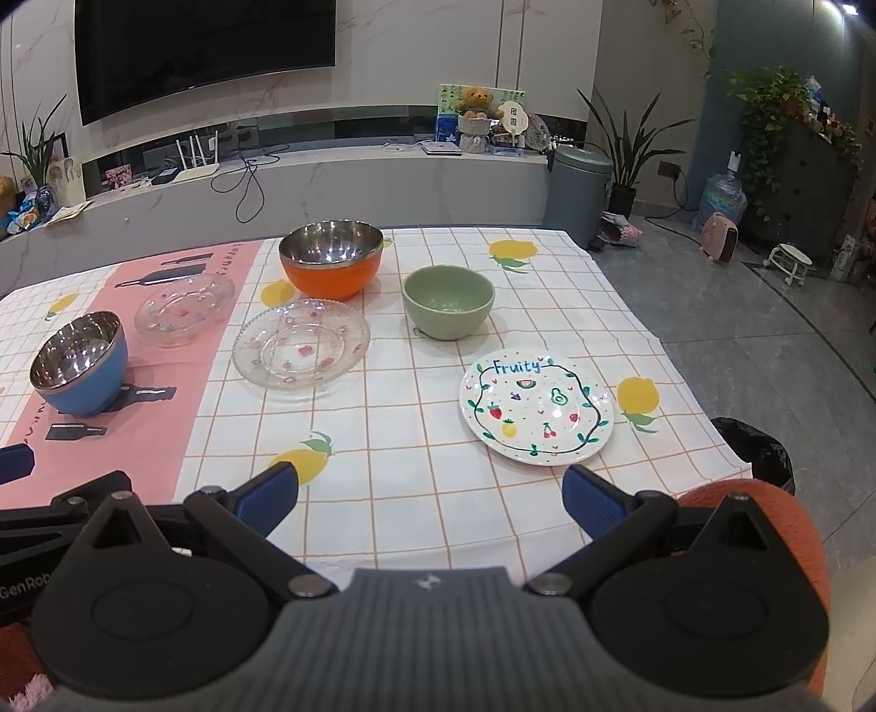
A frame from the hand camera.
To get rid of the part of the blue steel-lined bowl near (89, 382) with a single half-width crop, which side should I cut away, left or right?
left
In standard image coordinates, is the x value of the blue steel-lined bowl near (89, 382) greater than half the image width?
no
